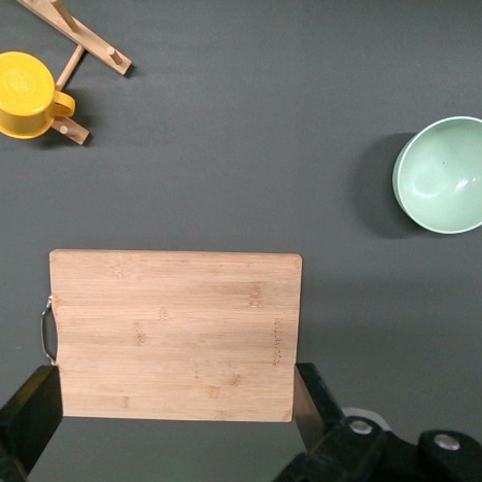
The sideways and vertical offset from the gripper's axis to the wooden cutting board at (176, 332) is 2.7 centimeters to the left and 9.5 centimeters down.
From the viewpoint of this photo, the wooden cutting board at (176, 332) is 53.7 centimeters away.
